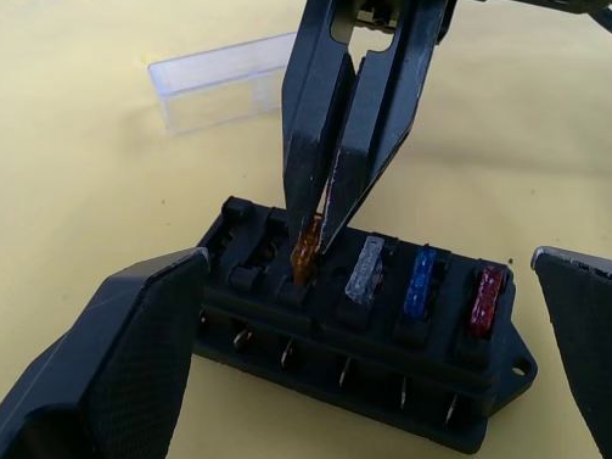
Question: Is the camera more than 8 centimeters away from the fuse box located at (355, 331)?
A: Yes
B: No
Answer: A

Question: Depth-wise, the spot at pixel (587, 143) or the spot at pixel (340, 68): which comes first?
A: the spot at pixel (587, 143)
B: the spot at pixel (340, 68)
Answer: B

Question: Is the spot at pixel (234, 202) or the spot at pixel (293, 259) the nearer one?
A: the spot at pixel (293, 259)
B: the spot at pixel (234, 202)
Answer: A

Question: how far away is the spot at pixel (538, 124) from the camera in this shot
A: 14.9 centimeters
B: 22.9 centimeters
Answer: B

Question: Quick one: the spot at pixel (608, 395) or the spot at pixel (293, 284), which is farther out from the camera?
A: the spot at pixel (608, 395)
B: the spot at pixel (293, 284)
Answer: B

